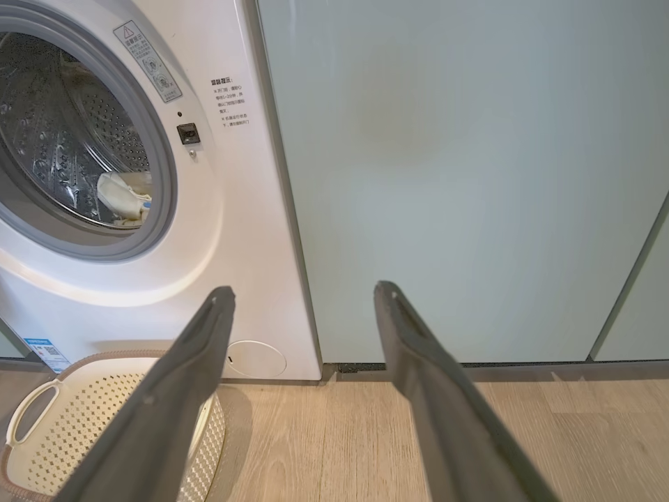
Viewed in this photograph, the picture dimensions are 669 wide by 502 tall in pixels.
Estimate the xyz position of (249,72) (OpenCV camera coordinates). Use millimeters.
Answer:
(-83, -175, 325)

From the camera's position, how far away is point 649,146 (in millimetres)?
359

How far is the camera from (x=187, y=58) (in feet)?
1.05

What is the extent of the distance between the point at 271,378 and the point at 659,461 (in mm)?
605

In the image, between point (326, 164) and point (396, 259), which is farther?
point (396, 259)

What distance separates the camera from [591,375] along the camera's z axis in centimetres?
62.9

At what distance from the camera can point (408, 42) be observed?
1.017 feet

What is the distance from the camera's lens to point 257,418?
1.990 feet

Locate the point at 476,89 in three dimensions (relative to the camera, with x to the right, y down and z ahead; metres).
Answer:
(0.134, -0.153, 0.332)

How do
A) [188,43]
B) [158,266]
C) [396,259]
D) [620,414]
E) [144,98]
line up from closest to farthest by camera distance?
[188,43]
[144,98]
[396,259]
[158,266]
[620,414]

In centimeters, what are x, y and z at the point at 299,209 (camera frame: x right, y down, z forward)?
(-4.3, -5.1, 41.5)

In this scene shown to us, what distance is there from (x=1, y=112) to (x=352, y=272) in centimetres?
58.0

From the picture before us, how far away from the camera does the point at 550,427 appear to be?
0.56 meters

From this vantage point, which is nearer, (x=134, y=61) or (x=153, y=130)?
(x=134, y=61)

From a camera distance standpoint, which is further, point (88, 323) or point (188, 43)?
point (88, 323)

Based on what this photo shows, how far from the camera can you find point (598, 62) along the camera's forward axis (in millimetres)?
316

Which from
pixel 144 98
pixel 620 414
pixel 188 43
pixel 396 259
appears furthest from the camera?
pixel 620 414

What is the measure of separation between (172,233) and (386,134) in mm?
318

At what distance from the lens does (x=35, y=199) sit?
502mm

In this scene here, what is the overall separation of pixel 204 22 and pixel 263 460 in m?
0.61

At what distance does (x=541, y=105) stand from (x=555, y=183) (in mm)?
91

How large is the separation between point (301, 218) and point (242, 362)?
332 mm

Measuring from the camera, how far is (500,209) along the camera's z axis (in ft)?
1.34
